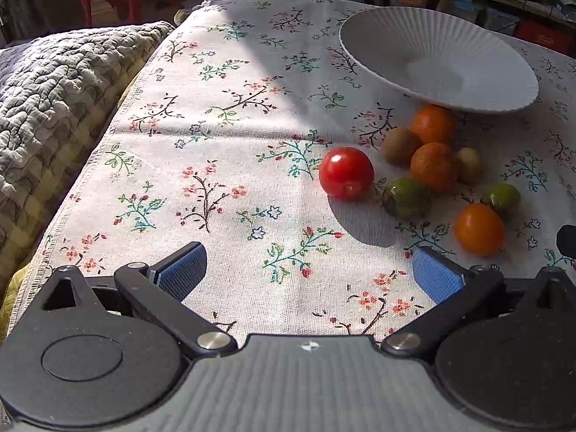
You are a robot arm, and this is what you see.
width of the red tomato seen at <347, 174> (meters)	0.035
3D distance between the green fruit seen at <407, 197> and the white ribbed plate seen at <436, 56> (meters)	0.217
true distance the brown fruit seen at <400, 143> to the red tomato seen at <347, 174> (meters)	0.055
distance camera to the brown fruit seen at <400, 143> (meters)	0.229
